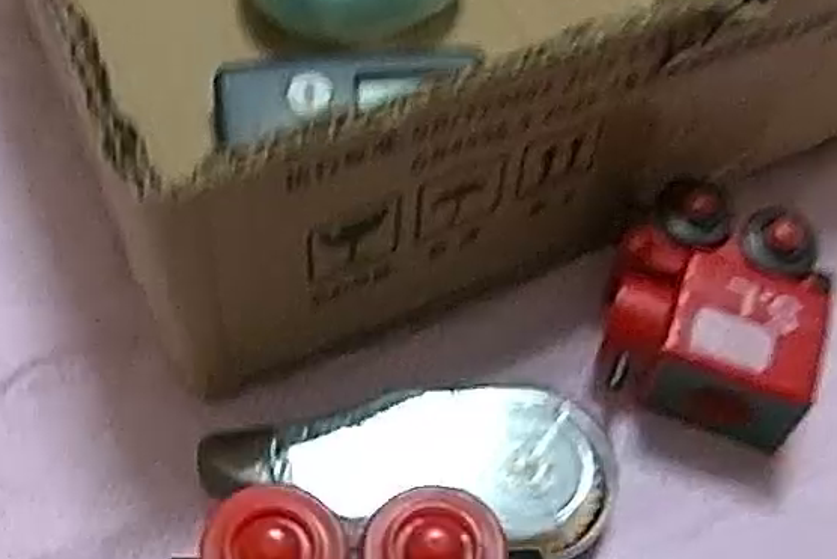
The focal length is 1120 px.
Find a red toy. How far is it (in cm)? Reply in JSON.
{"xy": [720, 321], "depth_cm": 23.0}
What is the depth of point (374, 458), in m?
0.229
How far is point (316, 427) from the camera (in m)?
0.232
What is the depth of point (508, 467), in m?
0.231
